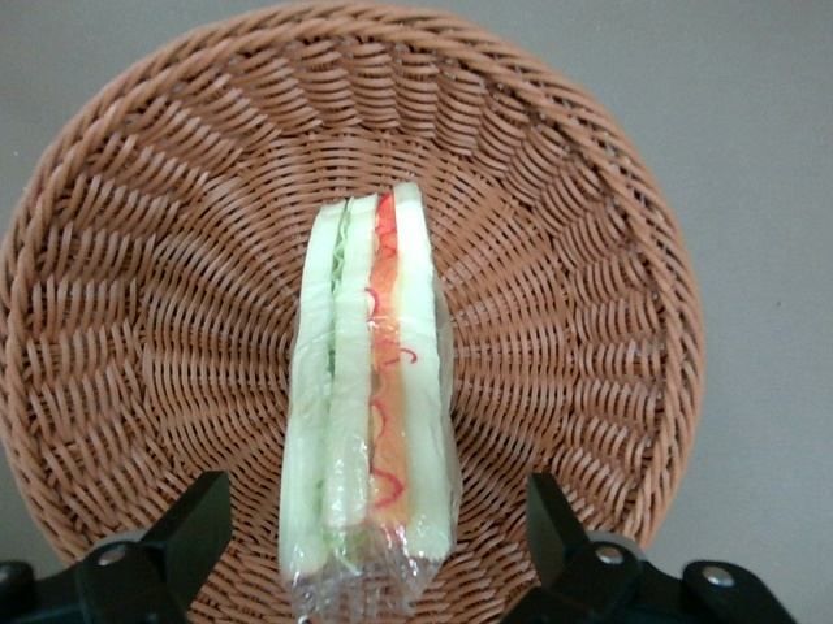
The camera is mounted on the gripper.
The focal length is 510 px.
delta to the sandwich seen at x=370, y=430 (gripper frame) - Left: 0 centimeters, up: 2 centimeters, back: 1 centimeter.
